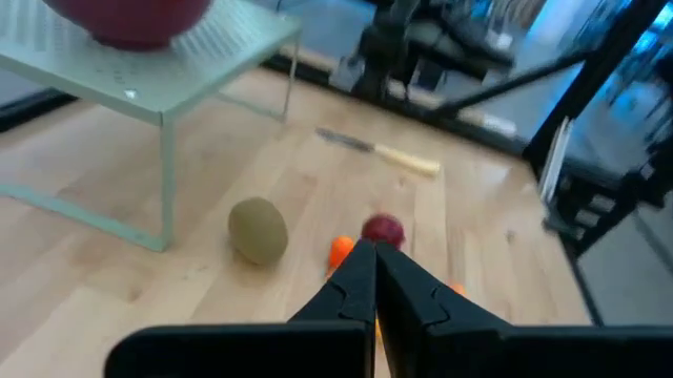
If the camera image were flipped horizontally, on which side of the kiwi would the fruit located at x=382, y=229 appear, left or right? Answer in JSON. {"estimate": "left"}
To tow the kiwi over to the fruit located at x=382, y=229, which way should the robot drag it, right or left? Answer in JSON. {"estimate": "right"}
